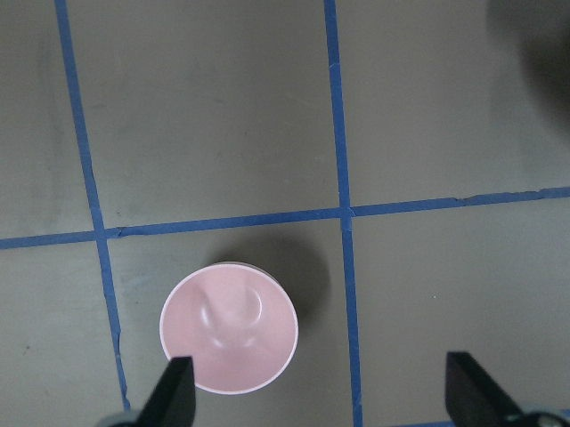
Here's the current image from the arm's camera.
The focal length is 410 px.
Left or right of the claw is the small deep pink bowl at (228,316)?

left

How much more must the gripper move forward for its fingers to be level with the small deep pink bowl?

240 mm

